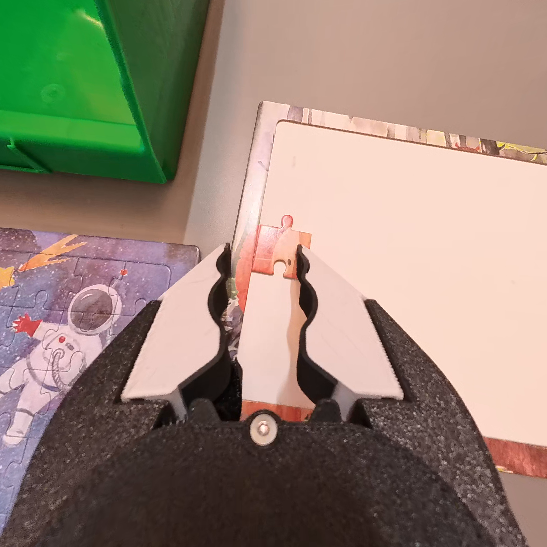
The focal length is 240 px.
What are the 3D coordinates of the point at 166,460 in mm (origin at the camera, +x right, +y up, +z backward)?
(-20, -36, -47)

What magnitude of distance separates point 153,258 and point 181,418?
10.5 centimetres

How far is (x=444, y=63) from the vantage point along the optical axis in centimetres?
20.2

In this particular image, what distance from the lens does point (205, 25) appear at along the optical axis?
193 mm

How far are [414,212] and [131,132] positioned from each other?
0.563 ft

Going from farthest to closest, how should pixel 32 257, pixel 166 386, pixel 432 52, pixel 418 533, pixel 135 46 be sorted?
1. pixel 432 52
2. pixel 32 257
3. pixel 135 46
4. pixel 166 386
5. pixel 418 533

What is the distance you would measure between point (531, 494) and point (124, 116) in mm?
336

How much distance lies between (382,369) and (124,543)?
0.06 m

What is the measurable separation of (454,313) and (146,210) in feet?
0.67

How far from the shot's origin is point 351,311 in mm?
89

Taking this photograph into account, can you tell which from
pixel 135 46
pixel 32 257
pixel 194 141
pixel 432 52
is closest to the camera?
pixel 135 46

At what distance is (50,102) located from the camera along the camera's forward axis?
16.6cm

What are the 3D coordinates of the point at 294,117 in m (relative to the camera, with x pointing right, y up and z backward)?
(0.016, 0.114, -0.178)

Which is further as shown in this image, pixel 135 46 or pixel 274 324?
pixel 274 324

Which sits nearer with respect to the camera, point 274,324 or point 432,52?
point 274,324

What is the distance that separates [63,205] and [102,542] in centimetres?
17.8

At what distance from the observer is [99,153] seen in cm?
11.2

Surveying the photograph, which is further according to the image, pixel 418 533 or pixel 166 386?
pixel 166 386

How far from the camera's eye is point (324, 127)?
179 millimetres

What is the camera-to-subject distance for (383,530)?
0.132ft

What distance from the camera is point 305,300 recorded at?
10.8cm

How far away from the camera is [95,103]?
16.8 cm

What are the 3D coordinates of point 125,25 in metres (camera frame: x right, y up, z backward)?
(-0.048, 0.080, -0.077)
